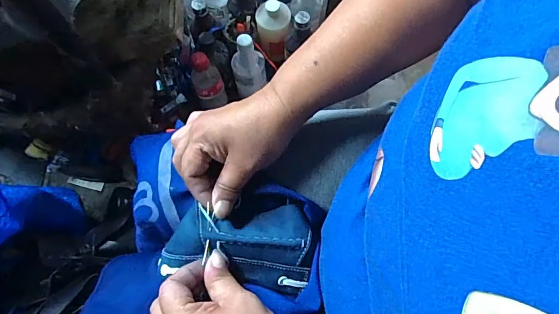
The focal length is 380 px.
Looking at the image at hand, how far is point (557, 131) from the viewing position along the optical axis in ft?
0.442

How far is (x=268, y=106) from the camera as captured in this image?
312 millimetres

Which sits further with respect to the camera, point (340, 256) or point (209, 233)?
point (209, 233)

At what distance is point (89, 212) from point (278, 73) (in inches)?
25.26

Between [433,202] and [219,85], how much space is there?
644 mm

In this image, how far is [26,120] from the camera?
0.542 meters

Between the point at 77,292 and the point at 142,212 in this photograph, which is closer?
the point at 142,212

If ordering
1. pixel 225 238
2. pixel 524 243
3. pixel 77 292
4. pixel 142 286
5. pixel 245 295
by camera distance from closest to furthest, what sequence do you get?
pixel 524 243 → pixel 245 295 → pixel 225 238 → pixel 142 286 → pixel 77 292

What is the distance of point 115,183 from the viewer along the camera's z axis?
81.0 cm

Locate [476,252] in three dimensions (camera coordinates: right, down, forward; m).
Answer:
(0.080, 0.039, 0.155)

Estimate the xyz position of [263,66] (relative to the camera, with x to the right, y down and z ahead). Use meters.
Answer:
(-0.034, -0.185, 0.778)

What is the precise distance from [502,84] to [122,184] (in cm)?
79.4

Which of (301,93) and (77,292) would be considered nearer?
(301,93)

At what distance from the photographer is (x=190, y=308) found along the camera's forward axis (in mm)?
269

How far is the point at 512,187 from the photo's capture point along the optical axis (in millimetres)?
143

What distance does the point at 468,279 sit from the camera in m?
0.156

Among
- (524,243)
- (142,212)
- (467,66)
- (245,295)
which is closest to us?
(524,243)

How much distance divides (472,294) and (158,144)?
0.344 m

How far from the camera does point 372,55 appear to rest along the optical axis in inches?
11.72

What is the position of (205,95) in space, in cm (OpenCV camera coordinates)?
(-15.0, -12.5, 77.3)

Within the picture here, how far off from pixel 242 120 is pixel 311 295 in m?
0.156

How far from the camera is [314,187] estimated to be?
353 millimetres

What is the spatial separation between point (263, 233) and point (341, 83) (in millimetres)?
143
